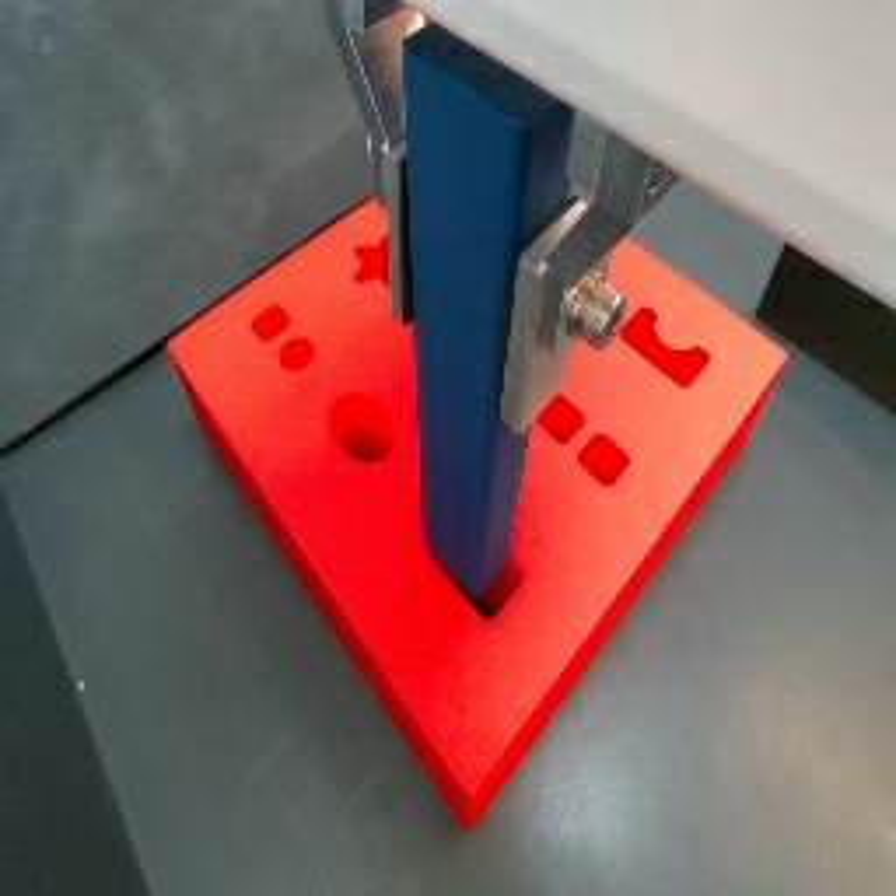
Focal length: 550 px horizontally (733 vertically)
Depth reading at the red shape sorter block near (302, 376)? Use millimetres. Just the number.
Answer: 272
